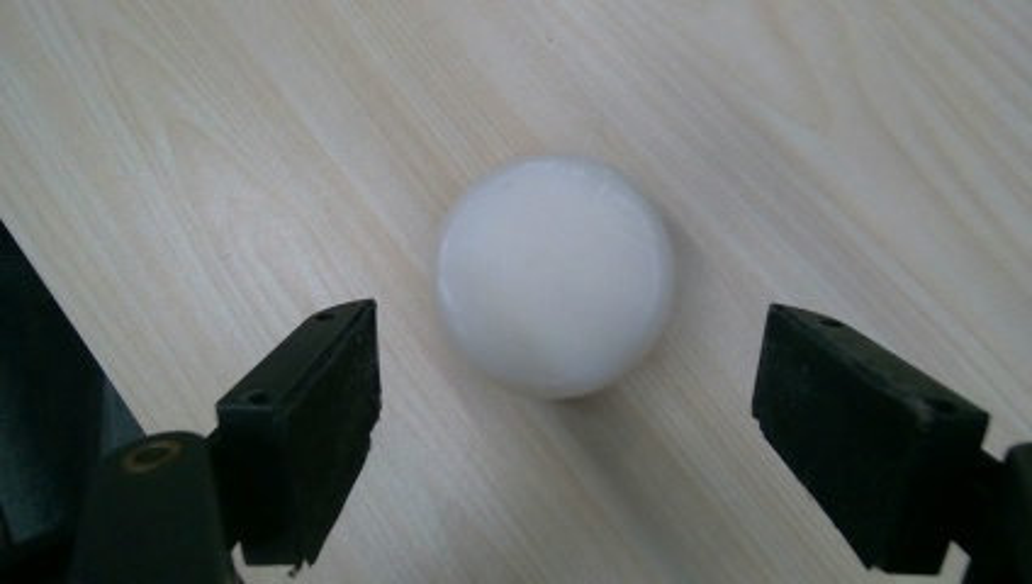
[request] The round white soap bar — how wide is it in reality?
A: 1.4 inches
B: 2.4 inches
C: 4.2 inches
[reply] B: 2.4 inches
